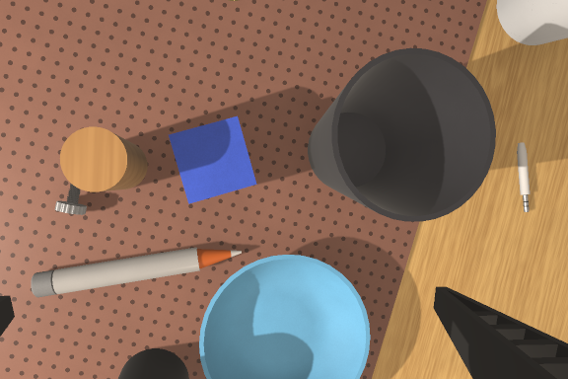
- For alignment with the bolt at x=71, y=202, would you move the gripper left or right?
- Left.
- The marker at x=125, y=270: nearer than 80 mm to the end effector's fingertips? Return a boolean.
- False
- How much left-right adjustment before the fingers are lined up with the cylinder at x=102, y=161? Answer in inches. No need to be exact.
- 3 in left.
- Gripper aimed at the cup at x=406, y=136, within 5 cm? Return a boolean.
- False
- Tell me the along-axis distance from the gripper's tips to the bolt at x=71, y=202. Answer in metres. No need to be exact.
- Around 0.17 m.
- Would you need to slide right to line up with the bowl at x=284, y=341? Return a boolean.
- True
